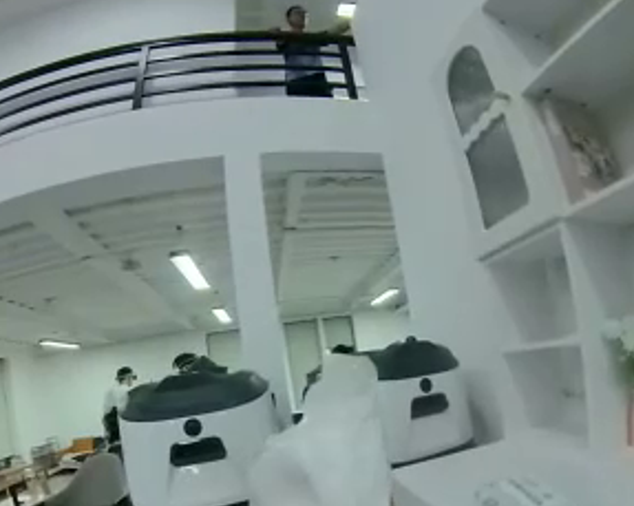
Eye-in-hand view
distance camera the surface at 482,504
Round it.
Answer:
0.4 m
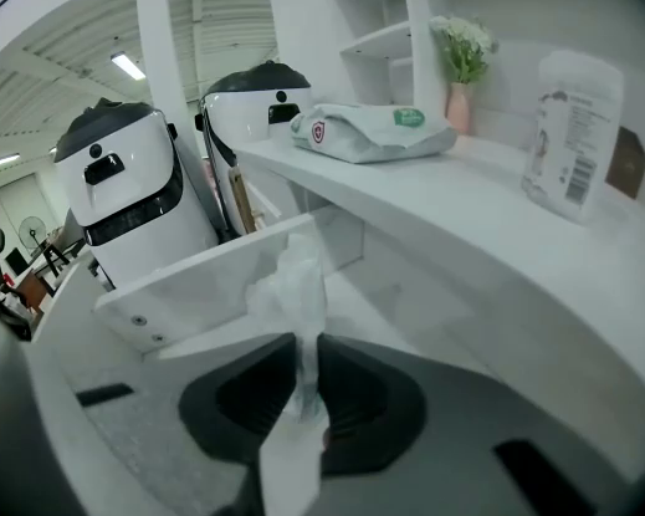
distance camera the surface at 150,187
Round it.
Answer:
0.5 m
